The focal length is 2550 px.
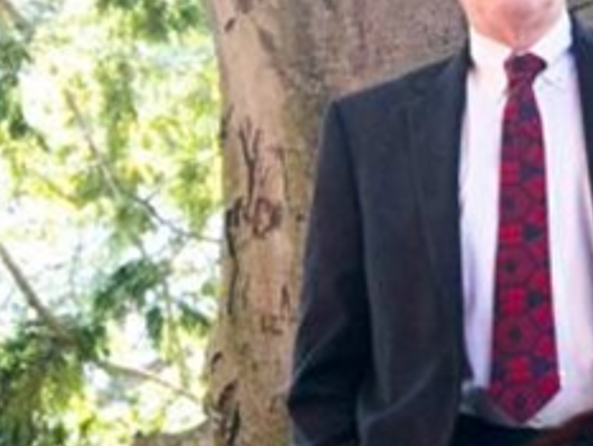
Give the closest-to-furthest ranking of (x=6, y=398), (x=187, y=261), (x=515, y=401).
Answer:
(x=515, y=401) < (x=6, y=398) < (x=187, y=261)

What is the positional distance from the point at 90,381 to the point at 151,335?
110cm

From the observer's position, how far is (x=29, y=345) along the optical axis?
43.4ft

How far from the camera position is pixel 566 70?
3.16 m

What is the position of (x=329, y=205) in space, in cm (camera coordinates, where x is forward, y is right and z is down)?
(324, 4, -2)

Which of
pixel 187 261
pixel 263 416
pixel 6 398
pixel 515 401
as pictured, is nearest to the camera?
pixel 515 401

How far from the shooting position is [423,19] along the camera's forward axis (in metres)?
4.25

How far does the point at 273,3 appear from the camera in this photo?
441 cm

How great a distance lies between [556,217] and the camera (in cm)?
308

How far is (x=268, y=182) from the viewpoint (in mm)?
4349

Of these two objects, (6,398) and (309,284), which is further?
(6,398)

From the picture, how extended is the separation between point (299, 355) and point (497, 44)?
0.46 metres

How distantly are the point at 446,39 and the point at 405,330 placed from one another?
4.10 ft

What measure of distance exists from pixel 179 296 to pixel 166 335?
223 mm

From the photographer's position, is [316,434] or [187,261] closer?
[316,434]

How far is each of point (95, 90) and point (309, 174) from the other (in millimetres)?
10585

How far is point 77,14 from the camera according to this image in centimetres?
1543

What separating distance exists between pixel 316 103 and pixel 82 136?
1087cm

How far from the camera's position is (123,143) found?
15.0 meters

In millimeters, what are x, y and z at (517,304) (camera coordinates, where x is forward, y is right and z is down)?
(3017, 262, 96)

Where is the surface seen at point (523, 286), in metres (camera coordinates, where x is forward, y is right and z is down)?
(3.03, 0.27, 0.08)

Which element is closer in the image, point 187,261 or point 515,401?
point 515,401

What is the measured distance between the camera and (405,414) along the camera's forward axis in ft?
9.93
